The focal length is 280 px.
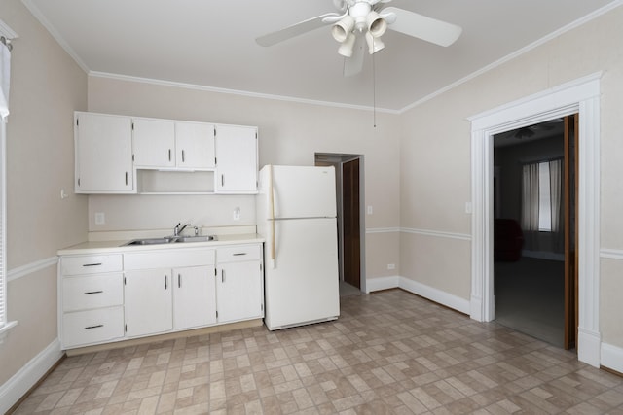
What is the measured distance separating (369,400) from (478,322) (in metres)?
1.88

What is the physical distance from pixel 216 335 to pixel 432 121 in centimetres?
363

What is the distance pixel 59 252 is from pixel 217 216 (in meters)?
1.44

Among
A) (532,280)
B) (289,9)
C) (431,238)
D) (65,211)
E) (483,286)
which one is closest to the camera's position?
(289,9)

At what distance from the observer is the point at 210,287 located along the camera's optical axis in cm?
277

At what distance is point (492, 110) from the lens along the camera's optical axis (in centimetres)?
286

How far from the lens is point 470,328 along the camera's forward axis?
2.87 meters

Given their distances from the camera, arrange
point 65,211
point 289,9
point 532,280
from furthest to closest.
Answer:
point 532,280 > point 65,211 > point 289,9

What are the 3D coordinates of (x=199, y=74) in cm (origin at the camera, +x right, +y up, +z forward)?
(-121, 144, 300)

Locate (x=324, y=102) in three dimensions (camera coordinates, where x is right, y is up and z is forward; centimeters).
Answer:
(18, 146, 385)

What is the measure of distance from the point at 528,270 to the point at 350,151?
3.84m

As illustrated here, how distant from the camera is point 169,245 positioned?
2621mm

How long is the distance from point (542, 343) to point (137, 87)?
4806mm

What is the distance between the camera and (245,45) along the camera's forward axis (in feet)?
8.09

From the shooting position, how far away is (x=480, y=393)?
187cm

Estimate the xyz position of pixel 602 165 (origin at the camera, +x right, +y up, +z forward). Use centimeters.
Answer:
(220, 32, 210)

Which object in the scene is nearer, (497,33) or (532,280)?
(497,33)

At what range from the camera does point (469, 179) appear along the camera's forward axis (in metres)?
3.15

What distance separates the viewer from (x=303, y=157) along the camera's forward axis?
3.77 meters

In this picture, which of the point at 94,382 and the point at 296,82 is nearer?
the point at 94,382

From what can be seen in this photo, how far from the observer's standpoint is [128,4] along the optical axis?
1.95 m

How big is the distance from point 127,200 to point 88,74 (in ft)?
4.50

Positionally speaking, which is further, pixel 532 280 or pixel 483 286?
pixel 532 280
